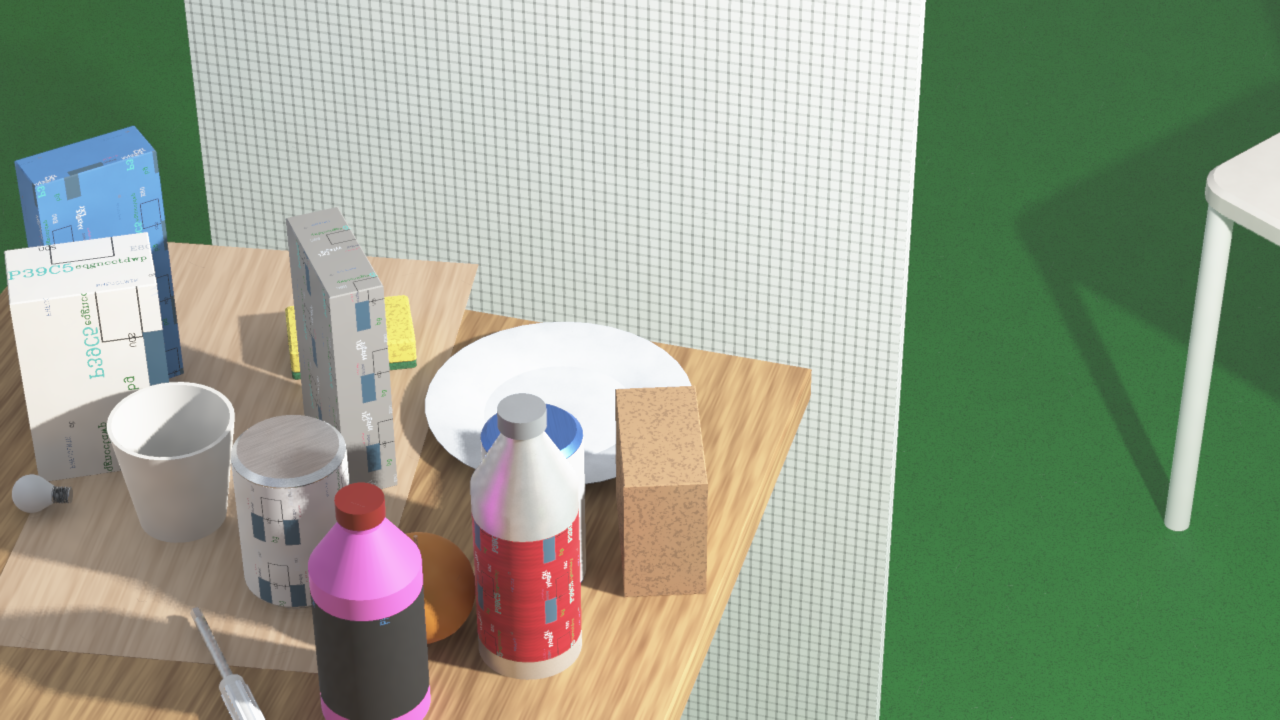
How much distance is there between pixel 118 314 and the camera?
1896mm

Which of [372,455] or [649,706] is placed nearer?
[649,706]

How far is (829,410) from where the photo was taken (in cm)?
247.2

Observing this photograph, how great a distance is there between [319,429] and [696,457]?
245 millimetres

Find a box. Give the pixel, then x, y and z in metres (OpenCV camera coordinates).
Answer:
(661, 491), at (0.014, 0.084, 1.814)

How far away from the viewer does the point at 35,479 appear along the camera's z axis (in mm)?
1927

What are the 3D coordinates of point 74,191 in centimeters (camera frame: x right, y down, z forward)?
(-38.6, -11.5, 193.1)

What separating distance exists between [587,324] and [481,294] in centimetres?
43.4

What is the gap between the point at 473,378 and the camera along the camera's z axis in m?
2.041

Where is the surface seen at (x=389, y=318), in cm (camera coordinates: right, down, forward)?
(-18.4, -3.0, 207.4)

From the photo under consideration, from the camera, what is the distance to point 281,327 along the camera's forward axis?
83.07 inches

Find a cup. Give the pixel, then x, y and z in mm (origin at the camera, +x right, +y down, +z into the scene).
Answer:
[175, 457], at (-305, 64, 1855)

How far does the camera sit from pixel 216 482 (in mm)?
1891

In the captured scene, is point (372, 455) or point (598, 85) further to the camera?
point (598, 85)

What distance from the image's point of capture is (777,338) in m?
2.442

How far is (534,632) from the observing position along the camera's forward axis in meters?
1.780

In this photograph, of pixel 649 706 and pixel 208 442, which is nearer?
pixel 649 706

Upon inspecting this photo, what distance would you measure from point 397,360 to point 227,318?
5.83 inches

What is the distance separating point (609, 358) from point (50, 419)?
40.4 cm
